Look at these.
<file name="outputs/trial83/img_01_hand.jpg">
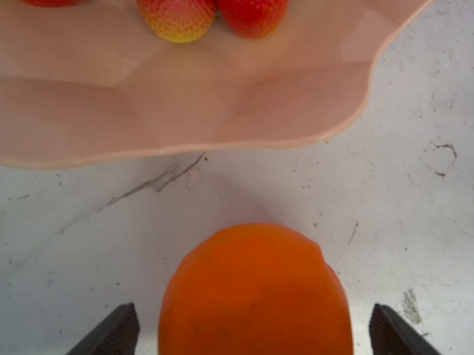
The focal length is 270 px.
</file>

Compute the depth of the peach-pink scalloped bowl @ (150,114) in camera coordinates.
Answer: Around 11.1 cm
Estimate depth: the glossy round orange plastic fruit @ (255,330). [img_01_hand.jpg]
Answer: Around 8.1 cm
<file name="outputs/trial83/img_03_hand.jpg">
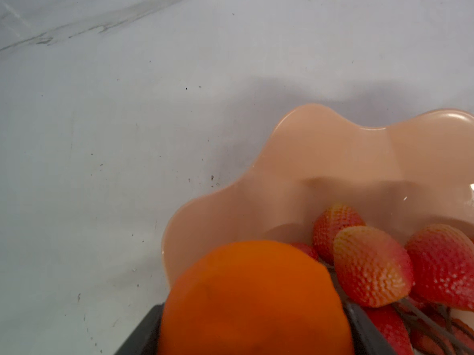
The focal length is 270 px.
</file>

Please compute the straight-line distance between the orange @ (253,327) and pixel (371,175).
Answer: Around 14.4 cm
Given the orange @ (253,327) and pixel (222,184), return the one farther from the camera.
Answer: Pixel (222,184)
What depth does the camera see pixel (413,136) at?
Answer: Around 16.1 cm
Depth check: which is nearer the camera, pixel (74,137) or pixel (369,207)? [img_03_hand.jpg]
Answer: Pixel (369,207)
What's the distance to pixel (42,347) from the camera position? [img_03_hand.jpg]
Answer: Around 20.9 cm
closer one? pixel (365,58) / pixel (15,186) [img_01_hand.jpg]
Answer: Pixel (365,58)
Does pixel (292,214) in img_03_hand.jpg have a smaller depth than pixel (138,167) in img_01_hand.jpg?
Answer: No
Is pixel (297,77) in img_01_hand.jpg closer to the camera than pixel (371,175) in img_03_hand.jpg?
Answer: Yes
